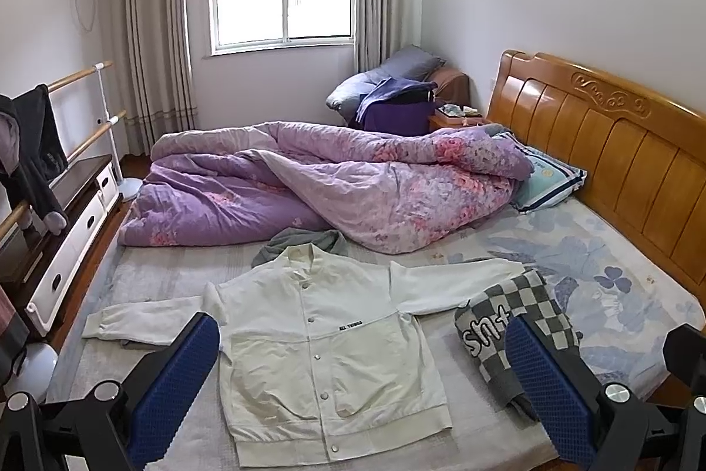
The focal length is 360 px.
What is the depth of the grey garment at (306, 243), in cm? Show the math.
Actual size: about 27.9 cm
Endpoints: (261, 249), (345, 238)
Size in pixels = sqrt((345 - 261)^2 + (249 - 238)^2) = 85 px
Depth = focal length * actual size / size in pixels = 360 * 27.9 / 85 = 118.2 cm
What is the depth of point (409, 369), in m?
0.760
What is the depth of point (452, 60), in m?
2.795
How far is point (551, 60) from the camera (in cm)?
155.7
